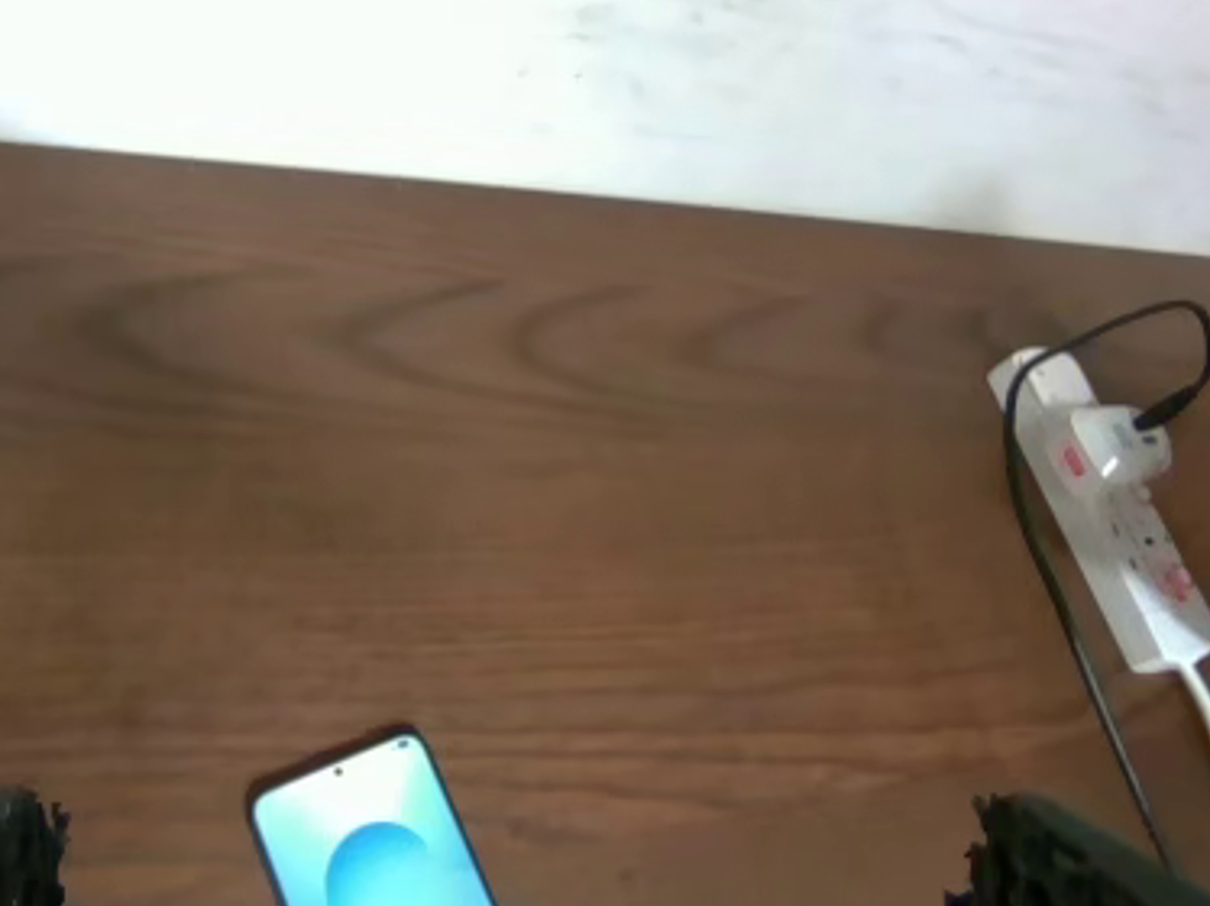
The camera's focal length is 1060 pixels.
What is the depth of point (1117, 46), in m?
0.60
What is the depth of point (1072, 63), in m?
0.61
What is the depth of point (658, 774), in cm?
46.8
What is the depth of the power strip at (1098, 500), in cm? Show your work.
Physical size ≈ 18.9 cm
Edge pixels: (1032, 371), (1183, 665)
Apparent size = sqrt((1183 - 1032)^2 + (665 - 371)^2) = 331 px
Distance = focal length * physical size / apparent size = 1060 * 18.9 / 331 = 60.5 cm
